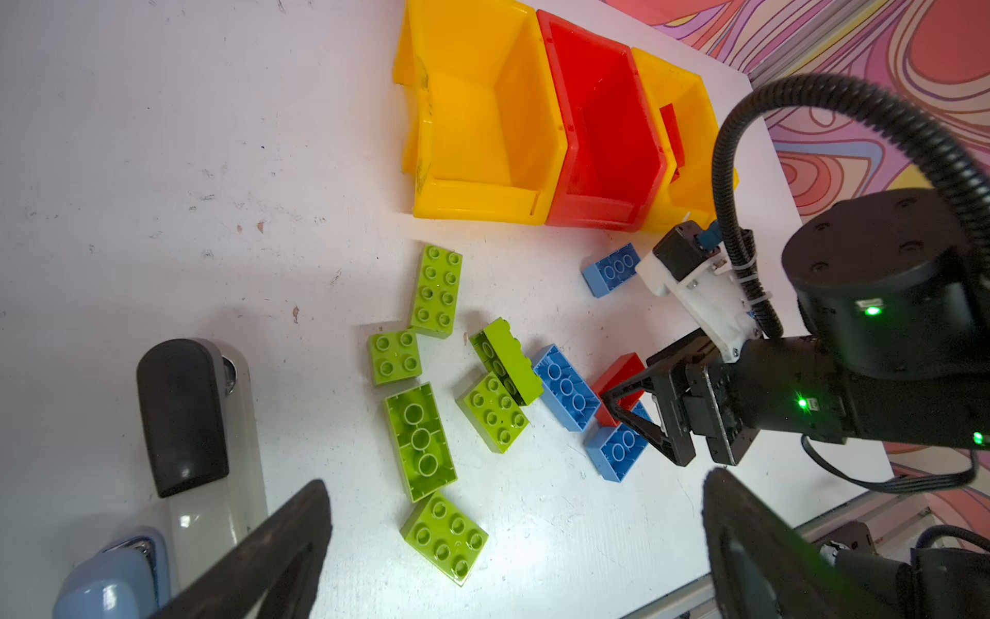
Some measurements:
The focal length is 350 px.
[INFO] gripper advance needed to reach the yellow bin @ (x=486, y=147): 31.4 cm
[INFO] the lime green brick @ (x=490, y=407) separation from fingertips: 16.6 cm
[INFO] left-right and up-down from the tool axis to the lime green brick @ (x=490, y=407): 0.4 cm left, 9.3 cm down
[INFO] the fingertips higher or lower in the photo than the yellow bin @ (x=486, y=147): Lower
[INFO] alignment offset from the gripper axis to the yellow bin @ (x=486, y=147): 0.7 cm left, 6.3 cm up
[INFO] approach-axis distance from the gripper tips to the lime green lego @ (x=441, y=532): 7.6 cm
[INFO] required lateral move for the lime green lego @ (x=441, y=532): Left
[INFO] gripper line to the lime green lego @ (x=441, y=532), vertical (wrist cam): 13.4 cm down
